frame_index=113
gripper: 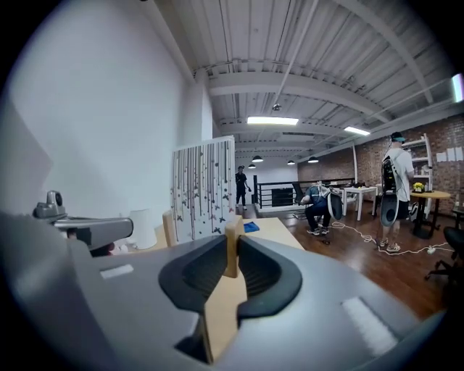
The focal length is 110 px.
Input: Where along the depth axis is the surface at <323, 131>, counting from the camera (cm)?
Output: 307 centimetres
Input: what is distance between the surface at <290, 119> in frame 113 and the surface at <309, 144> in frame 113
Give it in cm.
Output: 286 centimetres
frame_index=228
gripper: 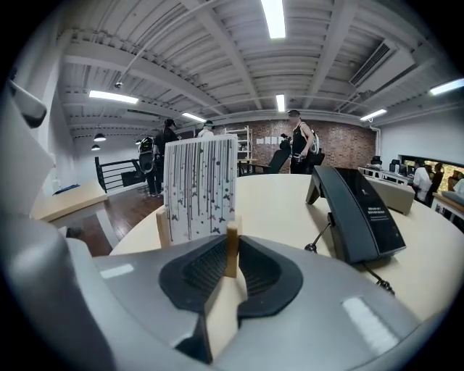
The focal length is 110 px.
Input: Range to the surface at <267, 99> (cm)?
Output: 309 centimetres
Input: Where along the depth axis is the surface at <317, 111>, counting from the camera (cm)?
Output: 279 centimetres
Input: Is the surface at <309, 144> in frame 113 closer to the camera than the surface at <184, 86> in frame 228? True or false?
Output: false
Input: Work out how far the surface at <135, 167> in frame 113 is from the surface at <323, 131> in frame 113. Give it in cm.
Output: 483 centimetres
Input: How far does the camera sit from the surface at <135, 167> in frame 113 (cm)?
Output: 59 centimetres
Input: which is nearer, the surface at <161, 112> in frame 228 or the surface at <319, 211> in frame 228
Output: the surface at <319, 211> in frame 228
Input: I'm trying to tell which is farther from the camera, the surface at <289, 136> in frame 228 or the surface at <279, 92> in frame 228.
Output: the surface at <289, 136> in frame 228
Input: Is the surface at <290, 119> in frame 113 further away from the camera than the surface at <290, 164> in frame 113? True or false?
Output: false
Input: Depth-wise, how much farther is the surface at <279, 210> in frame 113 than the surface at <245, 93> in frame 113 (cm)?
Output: 145 centimetres
